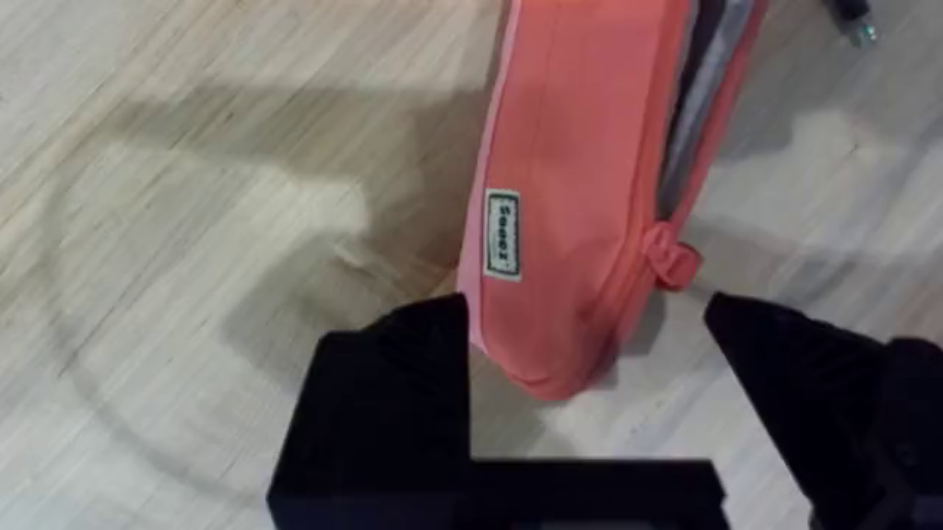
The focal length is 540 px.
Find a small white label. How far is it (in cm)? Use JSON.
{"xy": [503, 199], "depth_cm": 21.6}
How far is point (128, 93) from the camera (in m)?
0.22
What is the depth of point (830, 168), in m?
0.30
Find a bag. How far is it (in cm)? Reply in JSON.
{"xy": [621, 72], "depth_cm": 18.7}
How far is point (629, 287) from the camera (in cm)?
19.1
